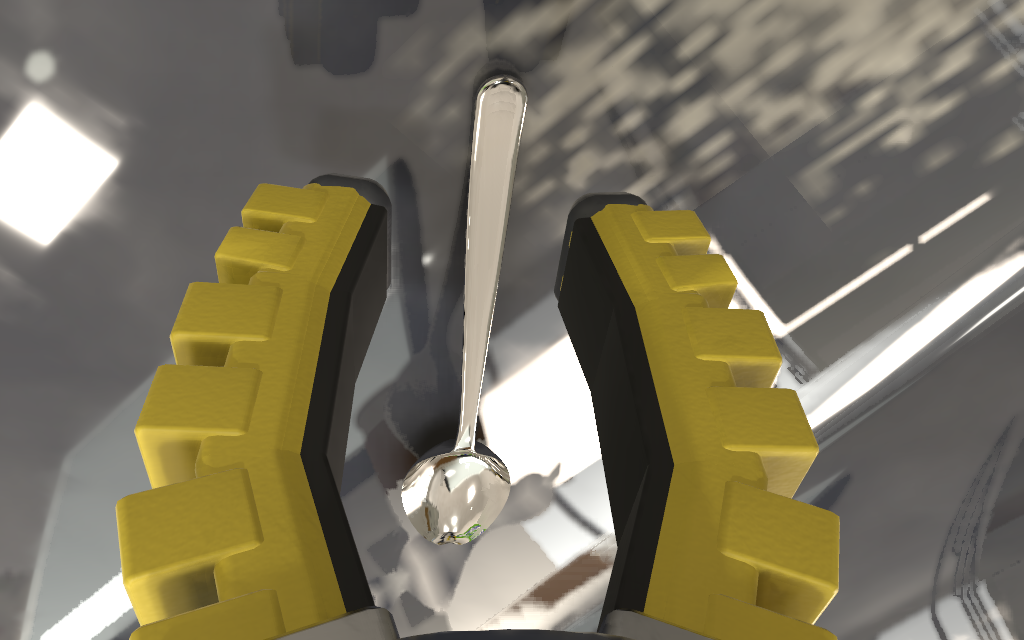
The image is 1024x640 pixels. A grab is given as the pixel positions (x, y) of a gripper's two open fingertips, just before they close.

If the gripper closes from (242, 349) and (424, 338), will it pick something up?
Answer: No

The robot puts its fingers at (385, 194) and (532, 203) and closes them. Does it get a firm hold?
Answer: No

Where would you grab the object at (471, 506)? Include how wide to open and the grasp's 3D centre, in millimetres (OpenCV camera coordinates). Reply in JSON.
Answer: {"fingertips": [[405, 390], [525, 387]], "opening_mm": 29, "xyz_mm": [-11, 17, 200]}

